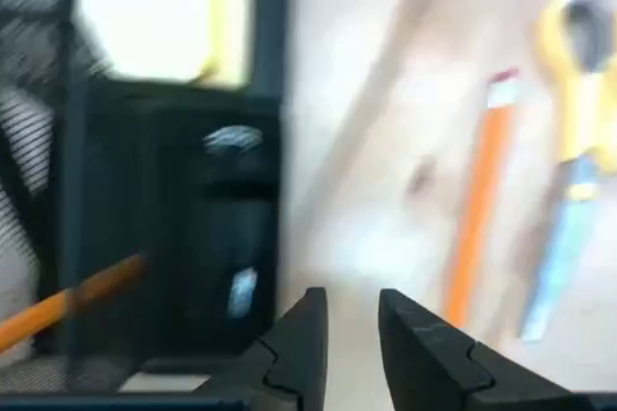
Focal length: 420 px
Prompt: If x increases rightward in the image, is the image x of the scissors at pixel (613, 53) minus the image x of the orange pencil at pixel (502, 91) positive or negative?
Response: positive

Prompt: If the orange pencil at pixel (502, 91) were removed, would the number of items to the right of the gripper, from the camera's view, go down?
Response: yes

Prompt: Seen from the camera, to align the gripper with the scissors at pixel (613, 53), should I move the scissors at pixel (613, 53) left or right?
Response: left

